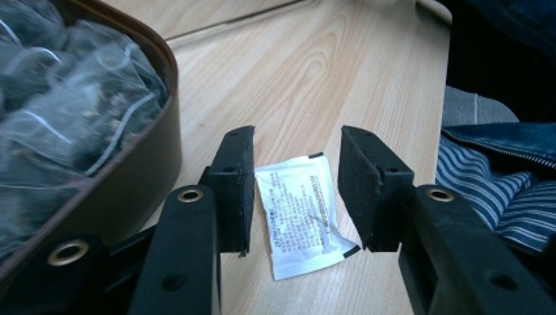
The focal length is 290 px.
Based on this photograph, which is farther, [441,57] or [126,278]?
[441,57]

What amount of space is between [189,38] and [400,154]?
0.18m

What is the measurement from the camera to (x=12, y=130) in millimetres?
95

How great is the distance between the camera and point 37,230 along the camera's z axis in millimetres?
84

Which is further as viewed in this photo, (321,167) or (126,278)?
(321,167)

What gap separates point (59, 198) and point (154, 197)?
0.05m

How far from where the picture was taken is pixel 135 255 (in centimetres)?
6.8

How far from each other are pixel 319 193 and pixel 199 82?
0.375 feet

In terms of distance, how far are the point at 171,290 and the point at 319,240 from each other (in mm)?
118

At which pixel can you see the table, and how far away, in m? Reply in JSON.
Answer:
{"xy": [341, 72], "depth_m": 0.246}

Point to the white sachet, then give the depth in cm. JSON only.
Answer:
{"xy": [302, 213], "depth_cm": 16.5}

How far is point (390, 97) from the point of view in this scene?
0.24 m

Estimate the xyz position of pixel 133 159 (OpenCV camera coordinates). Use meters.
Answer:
(-0.052, 0.001, 0.101)

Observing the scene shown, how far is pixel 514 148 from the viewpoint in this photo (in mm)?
243

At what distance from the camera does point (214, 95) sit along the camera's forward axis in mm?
199

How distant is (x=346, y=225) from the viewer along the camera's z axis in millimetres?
168

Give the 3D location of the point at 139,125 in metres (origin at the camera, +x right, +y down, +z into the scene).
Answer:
(-0.053, -0.012, 0.108)

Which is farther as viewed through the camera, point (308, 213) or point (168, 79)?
point (308, 213)

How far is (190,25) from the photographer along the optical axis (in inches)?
9.12
